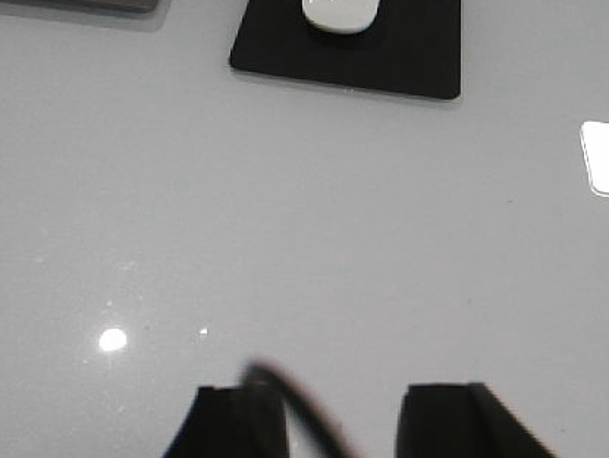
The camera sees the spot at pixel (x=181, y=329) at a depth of 14.6 inches.
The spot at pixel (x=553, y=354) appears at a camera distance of 14.7 inches.
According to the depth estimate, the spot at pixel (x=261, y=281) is 15.5 inches from the camera.
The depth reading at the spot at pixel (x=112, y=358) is 14.1 inches.
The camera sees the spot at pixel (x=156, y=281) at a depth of 15.3 inches.
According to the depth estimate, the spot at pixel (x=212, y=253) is 15.9 inches from the camera.
